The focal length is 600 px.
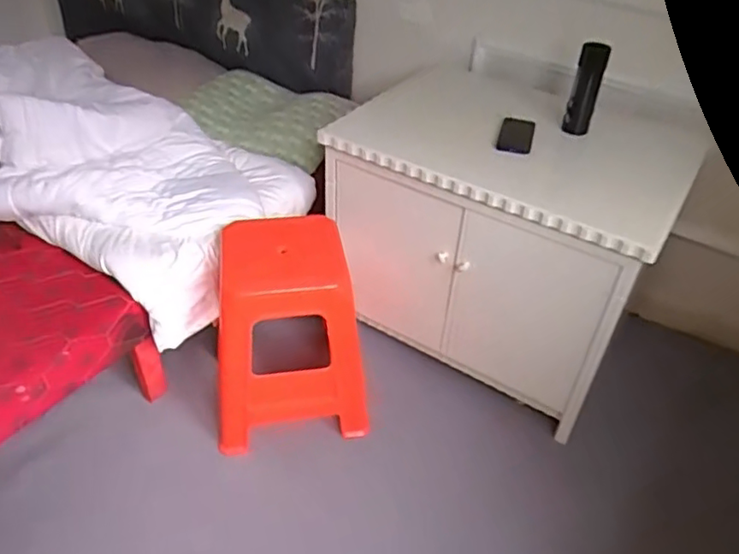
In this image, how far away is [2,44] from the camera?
7.024 ft

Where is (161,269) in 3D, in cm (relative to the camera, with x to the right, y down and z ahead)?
(-49.8, -1.7, 142.4)

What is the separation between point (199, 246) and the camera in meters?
1.450

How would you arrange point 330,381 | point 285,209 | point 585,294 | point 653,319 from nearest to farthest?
point 585,294
point 330,381
point 285,209
point 653,319

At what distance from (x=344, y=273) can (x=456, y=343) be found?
43.6 centimetres

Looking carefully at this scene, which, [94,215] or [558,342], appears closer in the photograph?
[558,342]

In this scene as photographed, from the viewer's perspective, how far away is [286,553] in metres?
1.419

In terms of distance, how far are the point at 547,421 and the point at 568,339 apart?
32.3cm

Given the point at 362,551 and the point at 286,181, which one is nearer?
the point at 362,551

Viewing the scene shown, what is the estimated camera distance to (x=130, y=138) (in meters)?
1.748

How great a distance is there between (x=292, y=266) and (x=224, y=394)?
0.359m

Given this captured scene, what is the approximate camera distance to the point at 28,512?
1.379 m

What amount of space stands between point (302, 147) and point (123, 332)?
2.497 feet

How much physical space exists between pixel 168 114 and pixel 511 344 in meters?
1.266

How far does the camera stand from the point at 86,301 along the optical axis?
1.368 meters

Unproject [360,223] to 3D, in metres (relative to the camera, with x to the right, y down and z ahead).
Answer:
(-0.023, -0.139, 1.545)

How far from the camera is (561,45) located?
1718mm

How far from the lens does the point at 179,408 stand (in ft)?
5.159

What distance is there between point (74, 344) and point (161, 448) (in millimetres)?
402

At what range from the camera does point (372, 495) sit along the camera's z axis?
149.0 cm

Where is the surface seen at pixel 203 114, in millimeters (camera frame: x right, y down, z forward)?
(-611, -595, 2186)

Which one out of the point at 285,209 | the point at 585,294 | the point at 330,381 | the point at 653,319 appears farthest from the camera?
the point at 653,319

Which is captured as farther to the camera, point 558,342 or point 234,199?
point 234,199
